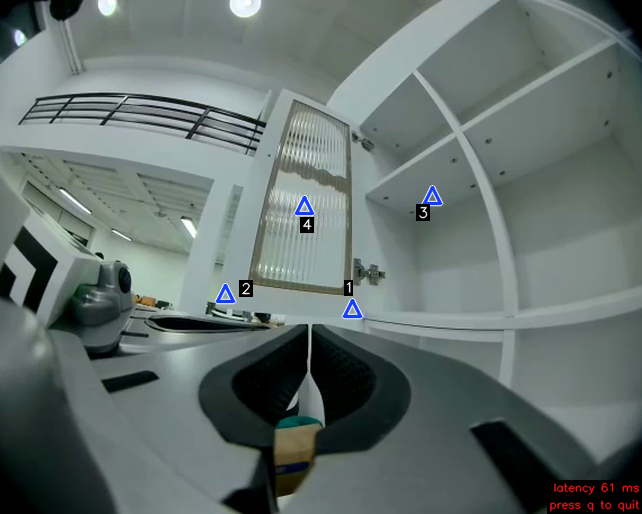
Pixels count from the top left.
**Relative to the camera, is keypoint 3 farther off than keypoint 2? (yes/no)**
Yes

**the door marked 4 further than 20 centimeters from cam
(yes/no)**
Yes

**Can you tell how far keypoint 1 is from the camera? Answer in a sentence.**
The estimated depth of keypoint 1 from the camera is 36 centimeters.

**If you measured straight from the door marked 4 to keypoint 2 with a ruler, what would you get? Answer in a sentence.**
From the door marked 4 to keypoint 2 it is 23 centimeters.

